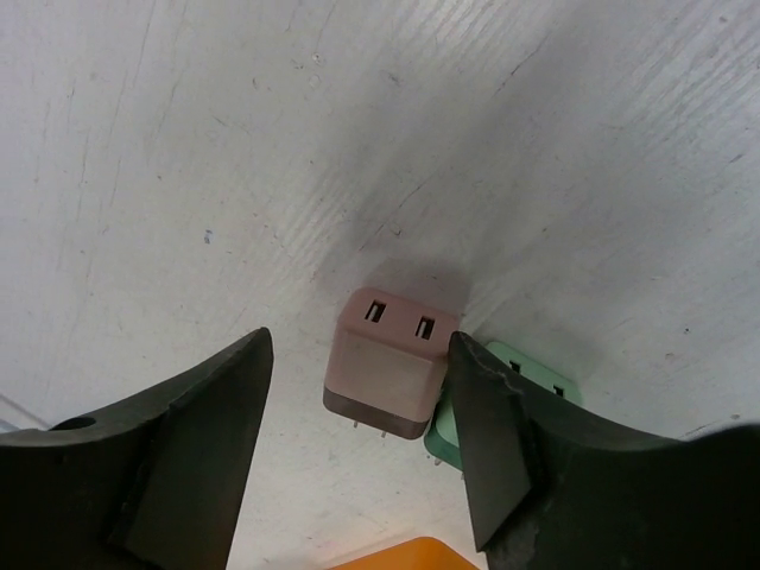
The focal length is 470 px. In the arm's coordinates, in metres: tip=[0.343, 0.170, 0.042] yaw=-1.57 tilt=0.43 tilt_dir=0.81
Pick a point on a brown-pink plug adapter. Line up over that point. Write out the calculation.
Brown-pink plug adapter: at (386, 371)
Spot straight below the gripper: (366, 333)
Offset right in the picture: about 0.008 m
Offset up in the picture: about -0.012 m
Picture right, in the arm's axes = (cos(yaw), sin(yaw)) = (cos(-1.57), sin(-1.57)) = (0.001, -1.000)
Picture up, in the arm's axes = (-sin(yaw), cos(yaw)) = (1.000, 0.001)
Move = offset right * picture right + offset up * picture up = 0.008 * (0.001, -1.000) + (-0.012) * (1.000, 0.001) = (-0.012, -0.008) m
New position = tip + move = (0.343, 0.170) + (-0.012, -0.008) = (0.331, 0.162) m
Distance to move = sqrt((-0.012)^2 + (-0.008)^2) = 0.014 m
Lined up already (within 0.02 m)? 0.014 < 0.02, so yes
